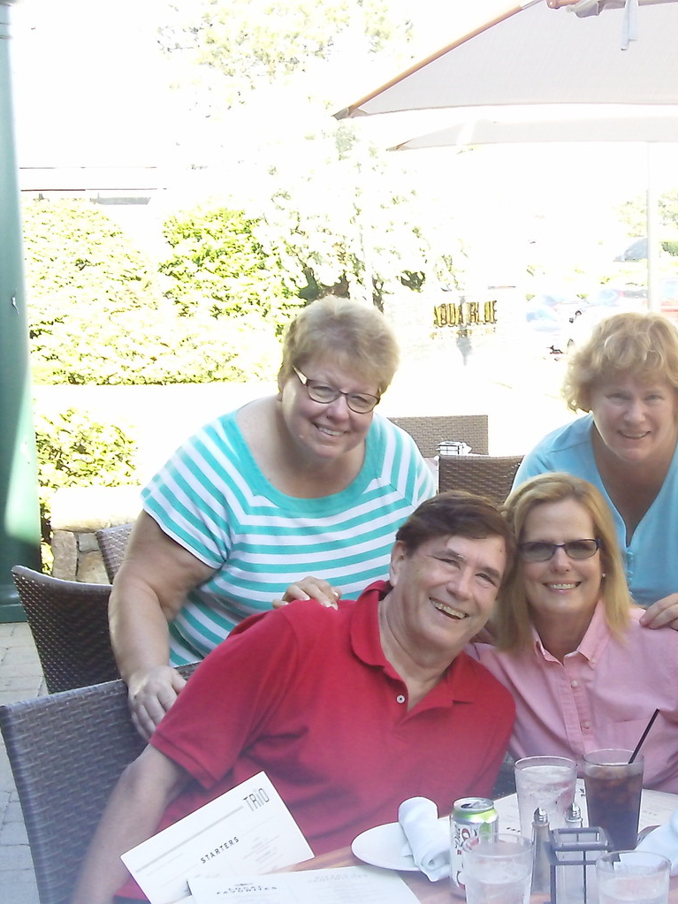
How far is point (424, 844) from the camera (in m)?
1.72
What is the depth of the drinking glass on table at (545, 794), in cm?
180.0
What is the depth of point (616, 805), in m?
1.77
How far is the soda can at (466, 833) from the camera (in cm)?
163.3
